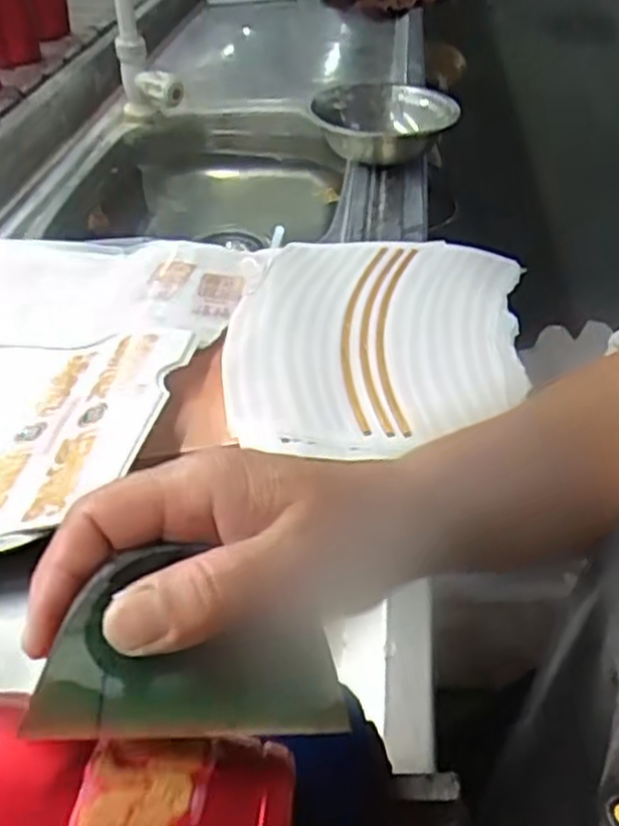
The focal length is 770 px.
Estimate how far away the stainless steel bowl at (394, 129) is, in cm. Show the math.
Edges: (310, 113), (461, 113)
Physical size ~ 16.3 cm
Apparent size = 461 - 310 = 151 px
Depth = focal length * physical size / apparent size = 770 * 16.3 / 151 = 83.1 cm
